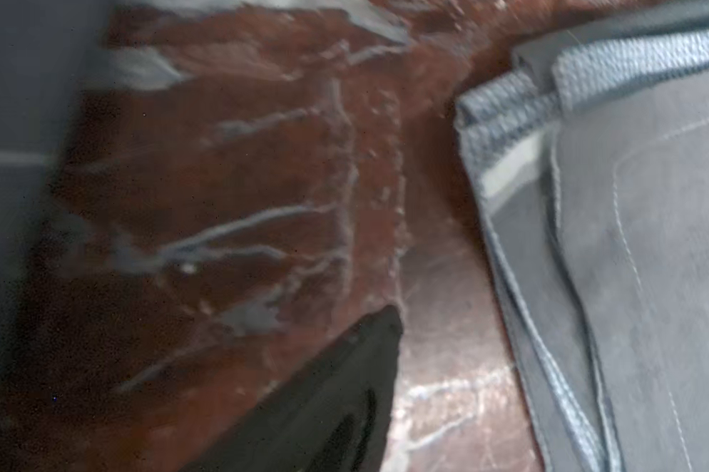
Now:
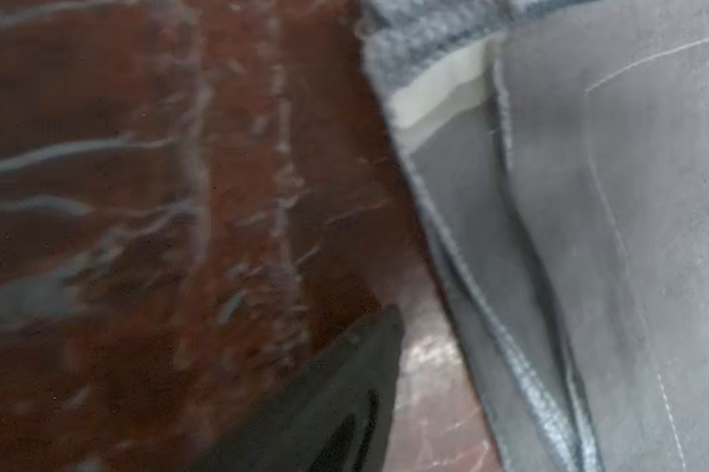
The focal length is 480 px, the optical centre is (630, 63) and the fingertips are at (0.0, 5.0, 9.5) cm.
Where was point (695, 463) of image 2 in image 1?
out of view
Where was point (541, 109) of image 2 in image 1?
[582, 180]
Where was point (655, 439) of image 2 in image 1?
[670, 458]
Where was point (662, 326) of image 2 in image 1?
[676, 361]
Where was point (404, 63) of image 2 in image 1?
[488, 149]
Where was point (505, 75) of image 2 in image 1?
[557, 156]
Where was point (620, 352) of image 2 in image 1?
[641, 380]
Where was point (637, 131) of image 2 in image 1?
[654, 196]
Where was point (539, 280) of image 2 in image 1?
[578, 317]
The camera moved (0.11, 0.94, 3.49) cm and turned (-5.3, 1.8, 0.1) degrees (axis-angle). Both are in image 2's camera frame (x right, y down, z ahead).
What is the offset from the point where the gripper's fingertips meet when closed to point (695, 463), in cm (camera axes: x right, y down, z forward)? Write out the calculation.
Match in image 1: out of view, so can't triangulate
Depth by eye ≈ 14.7 cm
Right of the camera ≈ 2.0 cm
Down from the camera ≈ 11.5 cm
From the fingertips = (right, down, depth) - fingertips = (2.0, 11.5, 14.7) - (0.0, 5.0, 9.5) = (2.0, 6.5, 5.2) cm
Between the fingers? no
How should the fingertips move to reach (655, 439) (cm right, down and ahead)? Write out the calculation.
Match in image 1: (670, 458)
Lens distortion: small
Corrected for the turn = (670, 458) rotated by (5.3, -1.8, -0.1) degrees = (653, 388)
Shift in y = 388 - 439 = -51 px
Pixels from centre = 388 - 63 = 325 px
Depth = (focal length × move down - pixels from centre × move ahead) / shift = (480 × 0.94 - 325 × 3.49) / (-51) = (451.2 - 1134.25) / (-51) = -683.05 / (-51) = 13.4 cm
Right of the camera ≈ 0.7 cm
Down from the camera ≈ 9.9 cm
From the fingertips = (right, down, depth) - fingertips = (0.7, 9.9, 13.4) - (0.0, 5.0, 9.5) = (0.7, 4.9, 3.9) cm
Between the fingers? no
